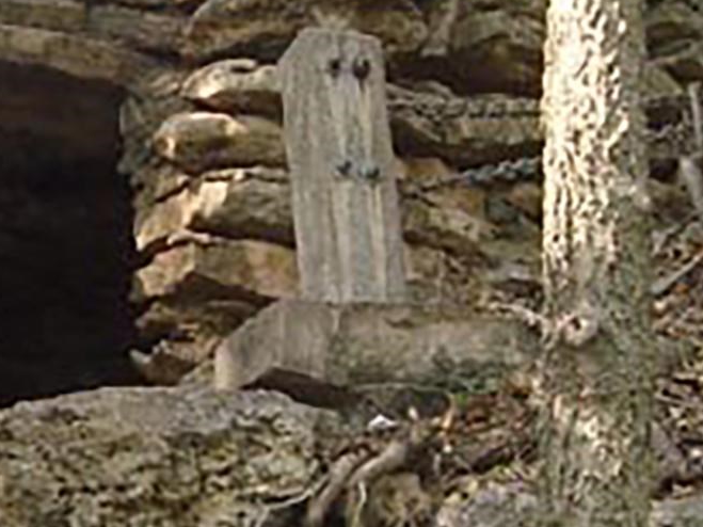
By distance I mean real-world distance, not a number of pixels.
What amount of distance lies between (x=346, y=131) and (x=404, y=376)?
78 centimetres

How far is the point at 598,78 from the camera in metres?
4.01

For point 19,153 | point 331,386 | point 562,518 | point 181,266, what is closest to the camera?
point 562,518

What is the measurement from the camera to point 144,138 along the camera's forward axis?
7131 mm

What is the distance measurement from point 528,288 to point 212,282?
1232 millimetres

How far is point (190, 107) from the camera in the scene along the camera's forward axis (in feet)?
22.8

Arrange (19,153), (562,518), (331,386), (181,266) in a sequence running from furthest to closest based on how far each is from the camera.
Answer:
(19,153) → (181,266) → (331,386) → (562,518)

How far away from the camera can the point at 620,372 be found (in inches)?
151

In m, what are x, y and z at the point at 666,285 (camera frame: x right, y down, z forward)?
(1.14, 0.08, 6.69)

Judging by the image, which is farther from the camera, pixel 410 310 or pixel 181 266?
pixel 181 266

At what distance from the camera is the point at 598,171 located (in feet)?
13.0

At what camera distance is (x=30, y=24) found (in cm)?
704

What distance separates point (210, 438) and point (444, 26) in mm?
3003

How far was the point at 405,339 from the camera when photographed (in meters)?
5.26

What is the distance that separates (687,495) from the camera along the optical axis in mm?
4450

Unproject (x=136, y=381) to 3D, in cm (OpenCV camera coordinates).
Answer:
(-106, 58, 895)

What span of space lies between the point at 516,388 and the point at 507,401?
0.22 feet

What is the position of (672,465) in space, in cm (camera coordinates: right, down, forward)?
(80, 50, 459)

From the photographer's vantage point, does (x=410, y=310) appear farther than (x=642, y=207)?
Yes

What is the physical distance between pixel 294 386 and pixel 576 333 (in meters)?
1.54

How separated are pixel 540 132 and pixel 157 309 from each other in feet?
5.63

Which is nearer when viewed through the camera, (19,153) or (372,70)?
(372,70)

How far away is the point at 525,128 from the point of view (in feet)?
23.9
